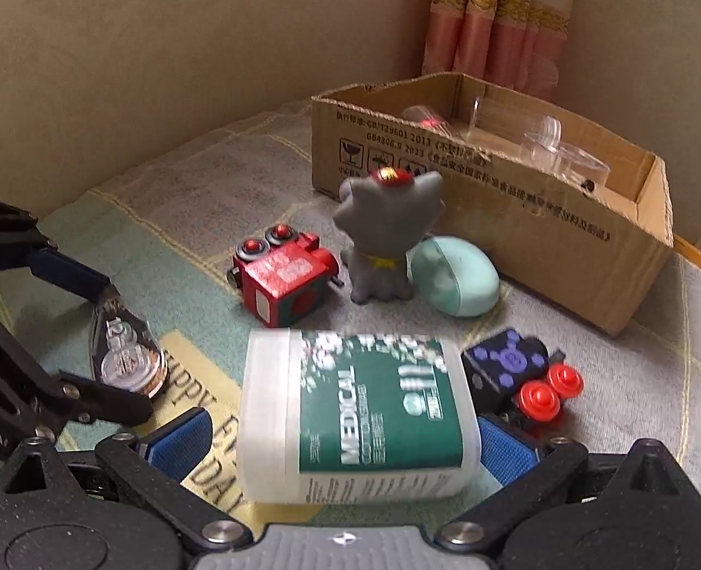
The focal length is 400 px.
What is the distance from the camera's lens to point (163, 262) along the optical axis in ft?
0.809

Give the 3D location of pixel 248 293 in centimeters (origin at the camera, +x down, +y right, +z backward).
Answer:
(0.4, -5.4, -21.1)

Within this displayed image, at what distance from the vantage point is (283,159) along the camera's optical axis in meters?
0.351

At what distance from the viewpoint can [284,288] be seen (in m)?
0.196

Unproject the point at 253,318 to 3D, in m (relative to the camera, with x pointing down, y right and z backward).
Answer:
(0.018, -0.053, -0.217)

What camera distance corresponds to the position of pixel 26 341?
18.7 centimetres

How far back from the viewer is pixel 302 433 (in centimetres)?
12.3

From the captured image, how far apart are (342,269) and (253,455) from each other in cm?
14.9

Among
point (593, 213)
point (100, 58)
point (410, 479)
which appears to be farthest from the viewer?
point (100, 58)

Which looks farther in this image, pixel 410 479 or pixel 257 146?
pixel 257 146

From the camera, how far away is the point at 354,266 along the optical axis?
232mm

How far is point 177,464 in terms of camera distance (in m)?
0.099

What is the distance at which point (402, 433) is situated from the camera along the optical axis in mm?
127

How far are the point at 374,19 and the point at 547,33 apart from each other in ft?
1.703

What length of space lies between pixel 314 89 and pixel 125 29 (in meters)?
0.302

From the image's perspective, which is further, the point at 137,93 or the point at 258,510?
the point at 137,93

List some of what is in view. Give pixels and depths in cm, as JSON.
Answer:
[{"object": "mint egg-shaped case", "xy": [454, 284], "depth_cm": 21.8}, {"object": "medical cotton swab tub", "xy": [358, 415], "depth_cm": 13.1}]

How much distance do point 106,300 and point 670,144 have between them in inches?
55.63
